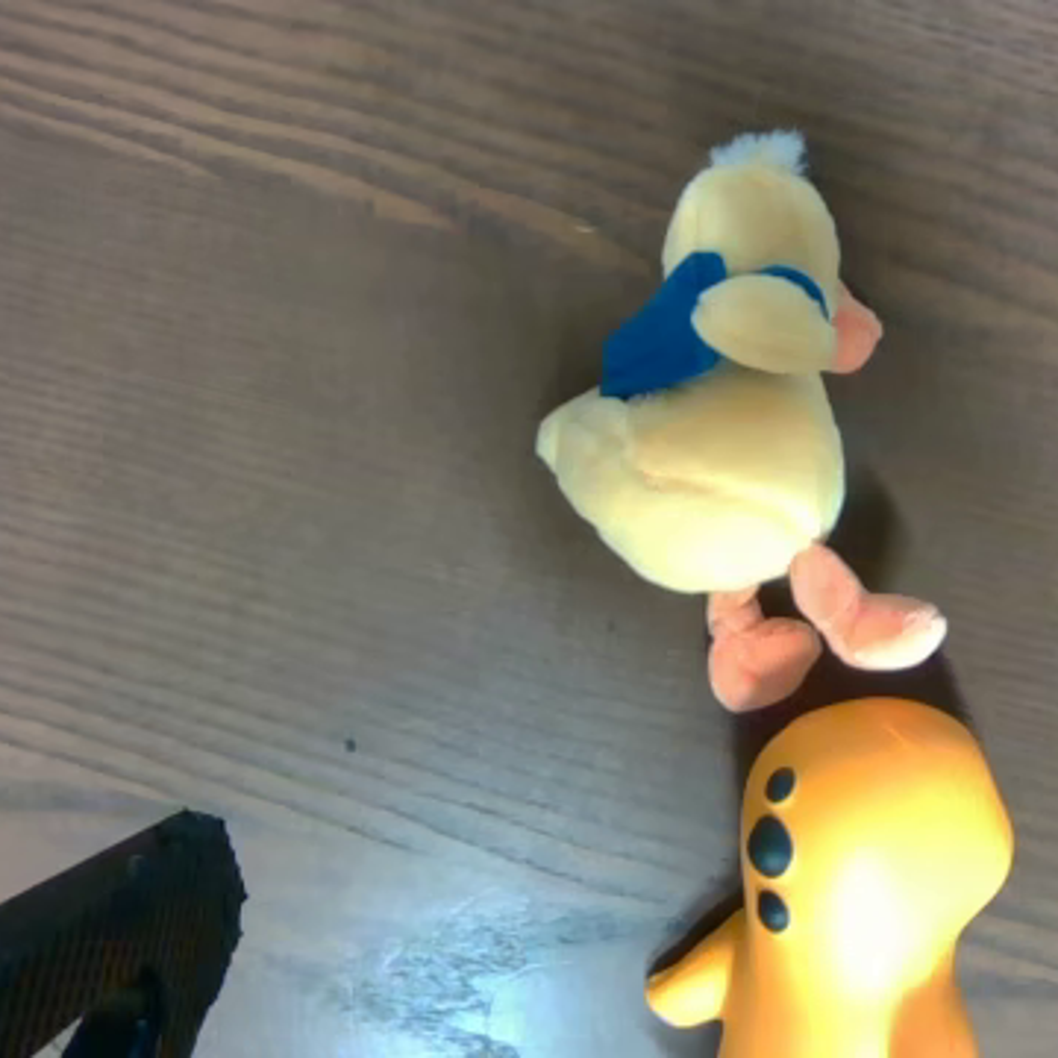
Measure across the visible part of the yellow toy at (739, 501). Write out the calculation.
Real span ≈ 12.9 cm
Edges: (667, 233), (791, 690)
Apparent span = √((791 - 667)² + (690 - 233)²) = 474 px
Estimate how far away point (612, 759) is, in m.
0.274
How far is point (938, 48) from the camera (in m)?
0.305
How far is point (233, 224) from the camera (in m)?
0.287
